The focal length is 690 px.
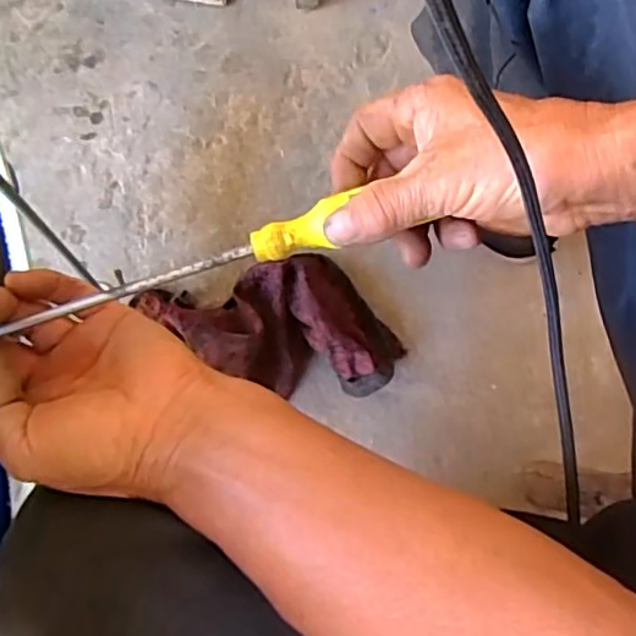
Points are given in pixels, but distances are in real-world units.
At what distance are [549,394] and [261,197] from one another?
37.8cm

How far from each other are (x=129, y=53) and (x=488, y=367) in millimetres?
578

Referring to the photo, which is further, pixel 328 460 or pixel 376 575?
pixel 328 460

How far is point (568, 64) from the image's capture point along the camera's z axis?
35.8 cm

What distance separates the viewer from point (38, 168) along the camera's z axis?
0.814 metres

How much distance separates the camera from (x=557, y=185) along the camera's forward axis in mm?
268

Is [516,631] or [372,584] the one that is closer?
[516,631]

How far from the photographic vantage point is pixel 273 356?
0.678 m

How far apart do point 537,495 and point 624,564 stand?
1.173ft

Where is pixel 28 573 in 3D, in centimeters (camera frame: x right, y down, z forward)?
(-12.3, 10.7, 33.4)

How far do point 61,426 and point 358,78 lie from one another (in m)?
0.621

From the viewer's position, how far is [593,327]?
71.7 centimetres

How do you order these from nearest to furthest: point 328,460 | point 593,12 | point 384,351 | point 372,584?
point 372,584 < point 328,460 < point 593,12 < point 384,351

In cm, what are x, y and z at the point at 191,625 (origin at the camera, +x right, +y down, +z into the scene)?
(-4.9, 12.2, 30.8)

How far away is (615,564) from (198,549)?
0.619 ft

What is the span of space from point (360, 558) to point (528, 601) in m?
0.060

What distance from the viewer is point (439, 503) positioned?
0.877 feet

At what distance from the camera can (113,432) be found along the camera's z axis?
0.323 metres

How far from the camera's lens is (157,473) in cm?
32.3

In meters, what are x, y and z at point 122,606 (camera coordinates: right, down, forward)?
(-0.077, 0.115, 0.312)

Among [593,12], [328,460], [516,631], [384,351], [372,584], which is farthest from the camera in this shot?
[384,351]

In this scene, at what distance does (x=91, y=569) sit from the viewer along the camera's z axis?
0.322 metres

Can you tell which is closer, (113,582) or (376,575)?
(376,575)
